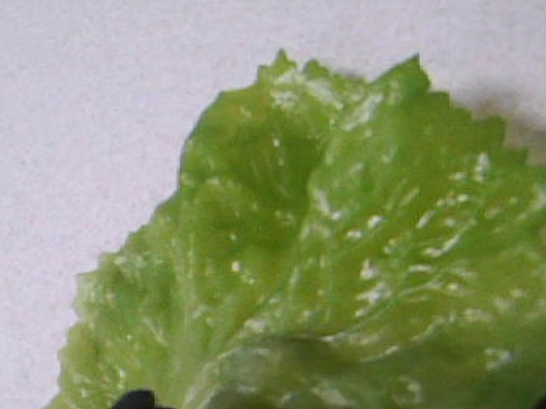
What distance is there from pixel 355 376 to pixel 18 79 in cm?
17.7

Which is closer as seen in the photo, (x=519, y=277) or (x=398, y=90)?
(x=519, y=277)

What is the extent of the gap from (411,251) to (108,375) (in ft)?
0.266

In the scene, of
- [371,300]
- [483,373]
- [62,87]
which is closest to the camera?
[483,373]

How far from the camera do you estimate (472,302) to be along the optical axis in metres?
0.112

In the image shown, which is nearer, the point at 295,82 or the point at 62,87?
the point at 295,82

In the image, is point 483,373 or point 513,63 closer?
point 483,373

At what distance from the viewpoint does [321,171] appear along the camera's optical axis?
5.66 inches

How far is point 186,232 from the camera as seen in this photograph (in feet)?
0.526

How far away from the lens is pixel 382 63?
0.169 metres

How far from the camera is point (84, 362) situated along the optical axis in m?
0.176

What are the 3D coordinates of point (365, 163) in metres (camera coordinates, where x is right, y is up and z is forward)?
(0.016, 0.007, 0.133)

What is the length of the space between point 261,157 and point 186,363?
0.143 feet

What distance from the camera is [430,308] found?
0.378ft

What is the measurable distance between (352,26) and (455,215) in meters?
0.073

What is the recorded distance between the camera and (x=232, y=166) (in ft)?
0.522

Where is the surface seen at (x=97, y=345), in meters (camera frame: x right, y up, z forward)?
(-0.040, -0.032, 0.177)

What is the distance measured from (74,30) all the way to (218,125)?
0.095 meters

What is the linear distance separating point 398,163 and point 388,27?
55 millimetres

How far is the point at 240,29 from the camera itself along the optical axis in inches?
7.84

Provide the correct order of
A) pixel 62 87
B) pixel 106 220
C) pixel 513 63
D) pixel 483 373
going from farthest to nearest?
pixel 62 87, pixel 106 220, pixel 513 63, pixel 483 373

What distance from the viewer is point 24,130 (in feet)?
0.778

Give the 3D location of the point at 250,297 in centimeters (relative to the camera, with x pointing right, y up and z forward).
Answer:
(-0.4, -1.7, 14.3)
